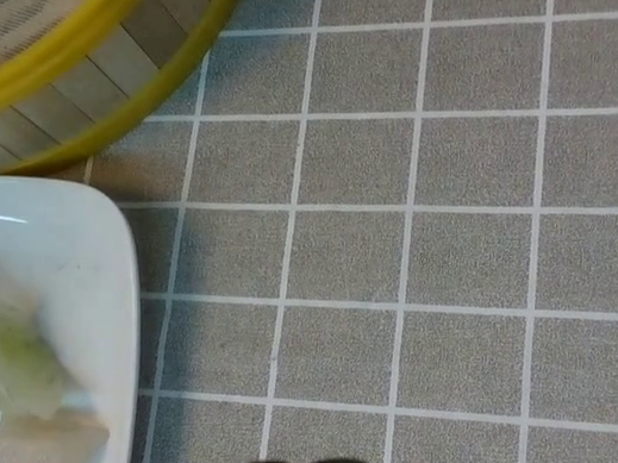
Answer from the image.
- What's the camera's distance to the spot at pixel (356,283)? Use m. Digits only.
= 0.413
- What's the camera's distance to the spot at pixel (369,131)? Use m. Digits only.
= 0.431
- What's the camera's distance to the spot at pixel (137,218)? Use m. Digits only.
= 0.448
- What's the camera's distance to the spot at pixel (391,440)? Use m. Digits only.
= 0.391
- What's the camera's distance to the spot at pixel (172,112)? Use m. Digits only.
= 0.459
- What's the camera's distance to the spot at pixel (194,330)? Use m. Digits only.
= 0.426
